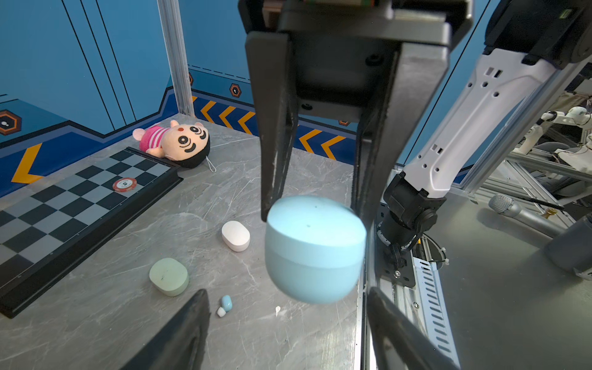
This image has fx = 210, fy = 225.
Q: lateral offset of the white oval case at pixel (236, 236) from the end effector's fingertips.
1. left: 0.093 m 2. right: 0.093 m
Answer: 1. left: 0.093 m
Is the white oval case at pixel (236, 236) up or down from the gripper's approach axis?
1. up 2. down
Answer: 2. down
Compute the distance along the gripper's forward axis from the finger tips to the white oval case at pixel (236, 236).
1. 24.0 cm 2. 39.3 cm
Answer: 1. 24.0 cm
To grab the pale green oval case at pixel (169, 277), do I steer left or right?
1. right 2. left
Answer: 2. left
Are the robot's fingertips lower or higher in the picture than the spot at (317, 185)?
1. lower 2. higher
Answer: 1. lower
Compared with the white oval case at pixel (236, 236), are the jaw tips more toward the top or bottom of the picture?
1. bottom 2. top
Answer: 1. bottom
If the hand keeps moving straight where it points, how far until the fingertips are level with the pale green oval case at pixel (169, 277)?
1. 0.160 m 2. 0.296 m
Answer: 1. 0.160 m
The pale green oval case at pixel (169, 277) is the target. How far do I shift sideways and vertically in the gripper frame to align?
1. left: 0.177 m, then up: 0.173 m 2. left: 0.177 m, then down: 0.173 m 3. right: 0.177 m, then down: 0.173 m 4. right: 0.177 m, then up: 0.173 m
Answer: 2. left: 0.177 m, then down: 0.173 m
